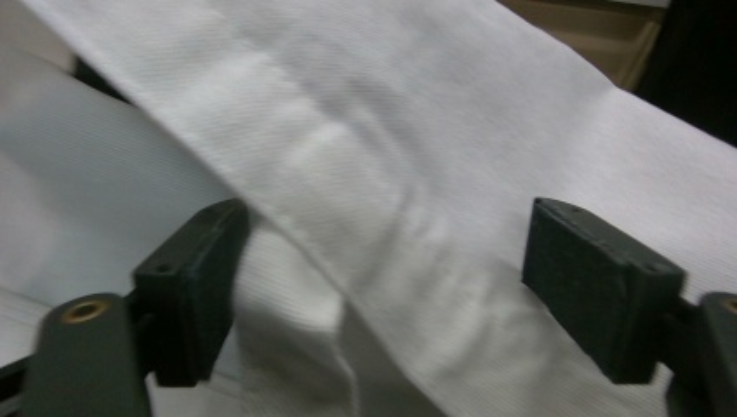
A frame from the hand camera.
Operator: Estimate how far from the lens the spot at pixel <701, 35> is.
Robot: That's 96.7 centimeters.
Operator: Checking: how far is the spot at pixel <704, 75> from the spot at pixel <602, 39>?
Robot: That's roughly 46.8 centimeters.
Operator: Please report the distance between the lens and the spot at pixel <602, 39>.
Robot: About 137.0 centimeters.
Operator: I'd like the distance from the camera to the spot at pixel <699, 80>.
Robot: Estimated at 100.0 centimeters.
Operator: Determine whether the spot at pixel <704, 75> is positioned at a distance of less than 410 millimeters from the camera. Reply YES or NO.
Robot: NO.
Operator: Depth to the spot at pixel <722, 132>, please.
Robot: Somewhere near 98.2 centimeters.
